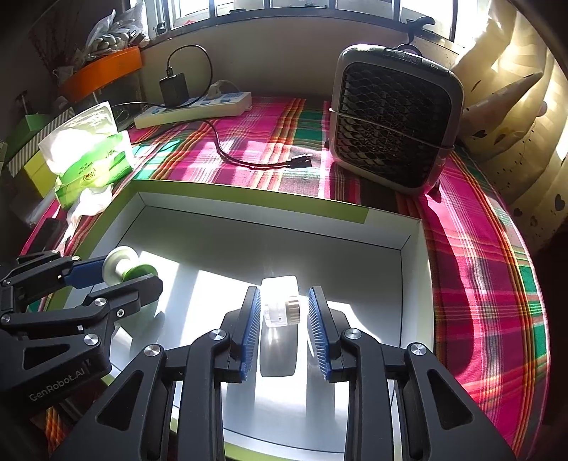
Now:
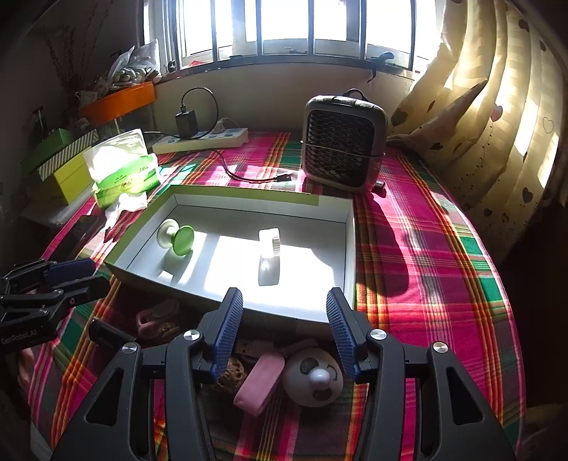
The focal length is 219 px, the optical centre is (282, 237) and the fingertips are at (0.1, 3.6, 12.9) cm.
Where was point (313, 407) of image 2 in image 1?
out of view
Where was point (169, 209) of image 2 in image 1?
[133, 214]
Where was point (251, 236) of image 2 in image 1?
[250, 272]
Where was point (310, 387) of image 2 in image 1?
out of view
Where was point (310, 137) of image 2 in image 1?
[346, 104]
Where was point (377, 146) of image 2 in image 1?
[450, 131]
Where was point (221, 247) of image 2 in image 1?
[200, 289]
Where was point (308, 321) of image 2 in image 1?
out of view
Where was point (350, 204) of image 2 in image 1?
[417, 227]
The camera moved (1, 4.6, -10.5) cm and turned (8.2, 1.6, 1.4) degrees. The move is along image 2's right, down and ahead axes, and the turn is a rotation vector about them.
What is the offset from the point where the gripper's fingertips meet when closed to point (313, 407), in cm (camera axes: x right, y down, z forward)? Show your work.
Match in image 1: out of view, so can't triangulate
Depth ≈ 12.0 cm
Right of the camera ≈ 2.2 cm
Down from the camera ≈ 12.1 cm
Offset = (right, down, depth) - fingertips = (2.2, 12.1, 12.0) - (0.1, 3.6, 12.9) = (2.1, 8.5, -0.9) cm
Between the fingers? no
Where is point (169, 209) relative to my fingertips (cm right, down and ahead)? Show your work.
Match in image 1: (133, 214)
Lens distortion: too large to triangulate
Depth ≈ 27.4 cm
Right of the camera ≈ -15.8 cm
Down from the camera ≈ -4.0 cm
Offset = (right, down, depth) - fingertips = (-15.8, -4.0, 27.4) - (0.1, 3.6, 12.9) = (-15.9, -7.6, 14.5) cm
Between the fingers? no
